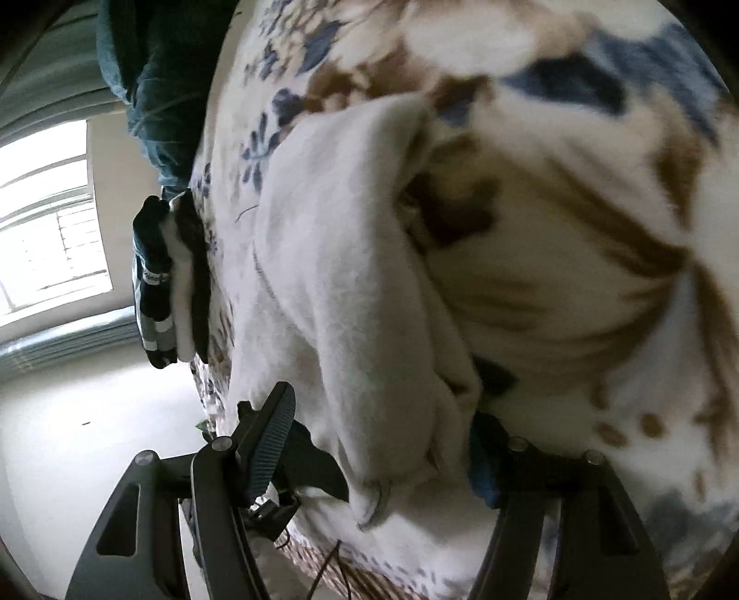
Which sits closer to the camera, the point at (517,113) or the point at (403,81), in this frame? point at (517,113)
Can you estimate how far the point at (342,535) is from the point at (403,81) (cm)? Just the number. 35.3
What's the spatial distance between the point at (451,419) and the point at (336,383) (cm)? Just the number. 4.3
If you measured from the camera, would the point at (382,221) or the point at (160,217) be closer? point at (382,221)
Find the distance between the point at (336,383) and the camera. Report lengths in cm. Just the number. 9.5
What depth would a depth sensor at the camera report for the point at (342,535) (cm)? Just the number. 22.3
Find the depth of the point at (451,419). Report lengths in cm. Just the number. 9.3
